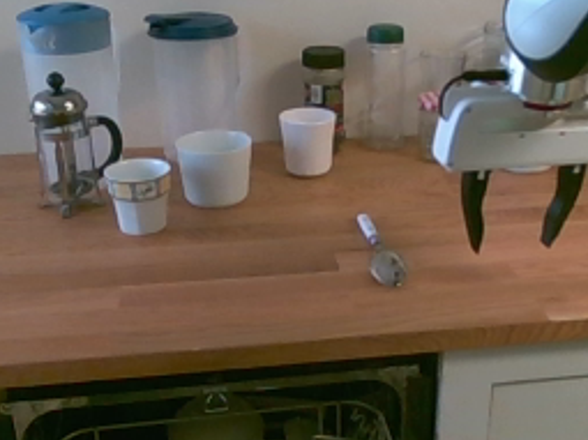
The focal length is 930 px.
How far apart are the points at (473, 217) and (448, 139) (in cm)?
10.2
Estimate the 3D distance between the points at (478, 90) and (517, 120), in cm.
5.0
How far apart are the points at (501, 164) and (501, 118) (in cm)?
4.7
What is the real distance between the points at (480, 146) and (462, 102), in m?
0.048
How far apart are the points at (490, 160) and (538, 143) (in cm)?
5.2
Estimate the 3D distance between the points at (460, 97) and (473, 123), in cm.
2.7
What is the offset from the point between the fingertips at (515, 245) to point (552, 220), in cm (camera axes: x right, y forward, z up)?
3.9, -0.1, 2.7
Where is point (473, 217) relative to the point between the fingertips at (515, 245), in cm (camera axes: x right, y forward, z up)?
-4.9, -3.6, 2.8
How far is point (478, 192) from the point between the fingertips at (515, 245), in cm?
9.3
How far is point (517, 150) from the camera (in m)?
0.897
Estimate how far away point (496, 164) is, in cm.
89.8
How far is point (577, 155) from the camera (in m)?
0.921
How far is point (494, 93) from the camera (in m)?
0.875
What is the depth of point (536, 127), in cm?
89.4
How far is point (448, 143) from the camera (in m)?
0.875
